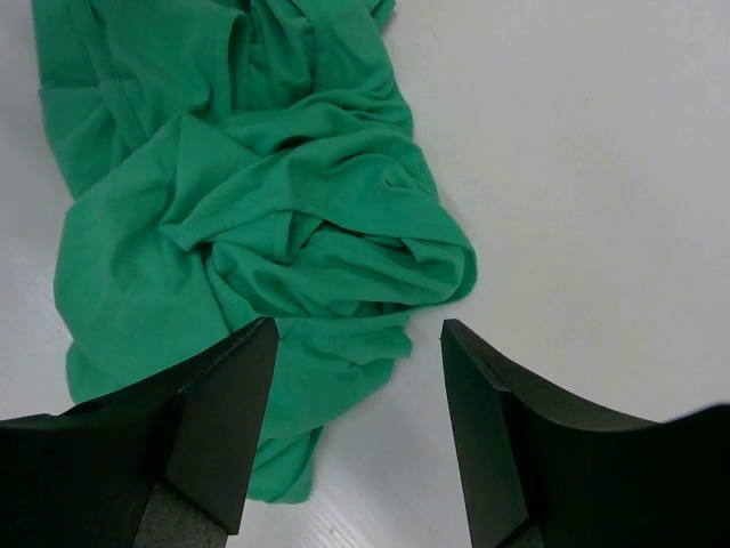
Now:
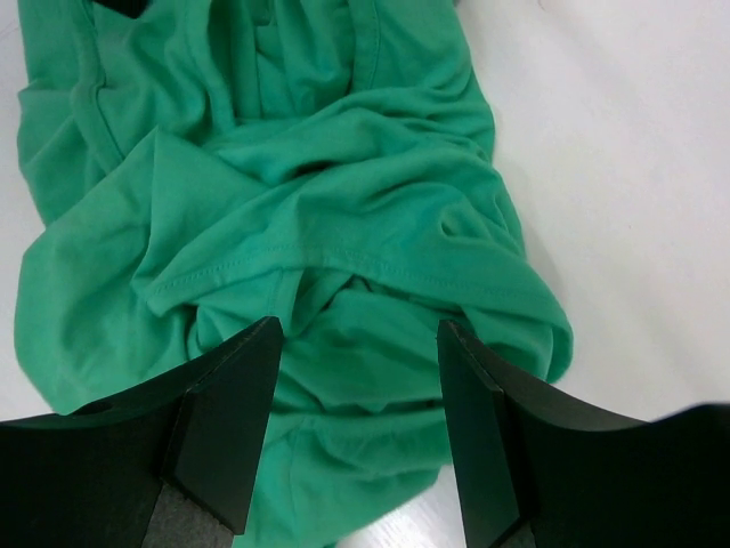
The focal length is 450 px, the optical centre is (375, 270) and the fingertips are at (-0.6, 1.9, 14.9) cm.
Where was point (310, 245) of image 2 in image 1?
[296, 194]
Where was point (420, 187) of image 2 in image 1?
[366, 157]
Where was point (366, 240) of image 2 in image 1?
[332, 194]
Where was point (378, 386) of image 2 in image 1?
[348, 294]
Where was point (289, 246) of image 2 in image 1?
[283, 193]
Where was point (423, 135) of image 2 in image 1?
[366, 122]
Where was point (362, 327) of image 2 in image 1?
[334, 253]
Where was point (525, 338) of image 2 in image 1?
[445, 255]
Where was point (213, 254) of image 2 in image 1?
[224, 203]
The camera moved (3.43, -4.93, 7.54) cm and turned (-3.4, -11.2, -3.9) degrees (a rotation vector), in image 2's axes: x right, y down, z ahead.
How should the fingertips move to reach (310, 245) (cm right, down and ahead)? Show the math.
Match in image 1: (296, 194)
Lens distortion: small
Corrected for the turn = (296, 194) rotated by (3.4, 11.2, 3.9) degrees = (391, 165)
Parallax in x = 391 - 310 = 81 px
Pixels from centre = 391 - 375 = 16 px
Depth = (focal length * move right - pixels from centre * move ahead) / parallax = (450 * 3.43 - 16 * 7.54) / 81 = (1543.5 - 120.64) / 81 = 1422.86 / 81 = 17.6 cm
Right of the camera = (x - centre x) * depth / focal length = (310 - 375) * 17.6 / 450 = -2.5 cm
Down from the camera = (y - centre y) * depth / focal length = (245 - 270) * 17.6 / 450 = -1.0 cm
From the fingertips = (right, down, depth) - fingertips = (-2.5, -1.0, 17.6) - (-0.6, 1.9, 14.9) = (-1.9, -2.9, 2.7) cm
Between the fingers? no
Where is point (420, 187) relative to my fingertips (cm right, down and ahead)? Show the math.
Match in image 1: (366, 157)
Lens distortion: small
Corrected for the turn = (366, 157) rotated by (3.4, 11.2, 3.9) degrees = (464, 129)
Parallax in y = 129 - 187 = -58 px
Pixels from centre = 129 - 270 = -141 px
Depth = (focal length * move down - pixels from centre * move ahead) / parallax = (450 * (-4.93) - (-141) * 7.54) / (-58) = (-2218.5 - (-1063.14)) / (-58) = -1155.36 / (-58) = 19.9 cm
Right of the camera = (x - centre x) * depth / focal length = (420 - 375) * 19.9 / 450 = 2.0 cm
Down from the camera = (y - centre y) * depth / focal length = (187 - 270) * 19.9 / 450 = -3.7 cm
From the fingertips = (right, down, depth) - fingertips = (2.0, -3.7, 19.9) - (-0.6, 1.9, 14.9) = (2.6, -5.6, 5.0) cm
Between the fingers? no
